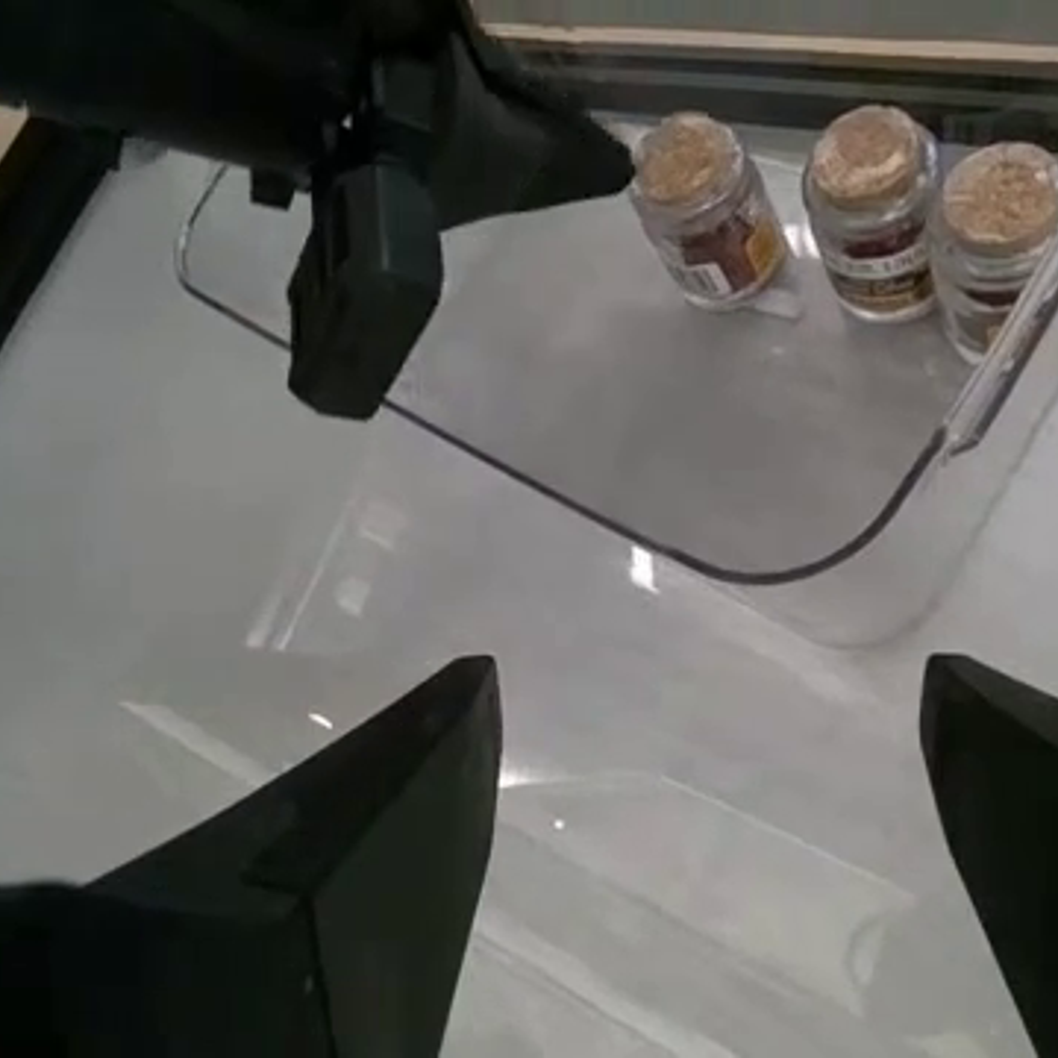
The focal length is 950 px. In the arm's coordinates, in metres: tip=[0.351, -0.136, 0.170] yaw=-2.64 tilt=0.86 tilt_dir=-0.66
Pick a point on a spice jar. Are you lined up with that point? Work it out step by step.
Spice jar: at (709, 218)
Going straight down, the gripper lands at: (946, 839)
Gap right in the image: about -0.038 m
Gap up in the image: about 0.177 m
Image right, in the arm's axes = (cos(yaw), sin(yaw)) = (cos(-2.64), sin(-2.64)) = (-0.877, -0.481)
Image up, in the arm's axes = (-sin(yaw), cos(yaw)) = (0.481, -0.877)
Move = gap right * image right + gap up * image up = -0.038 * (-0.877, -0.481) + 0.177 * (0.481, -0.877) = (0.118, -0.137) m
Goal = tip + move = (0.351, -0.136) + (0.118, -0.137) = (0.469, -0.273) m
Distance to move = sqrt(0.118^2 + (-0.137)^2) = 0.181 m
Lined up (within 0.02 m)? 0.181 >= 0.02, so no
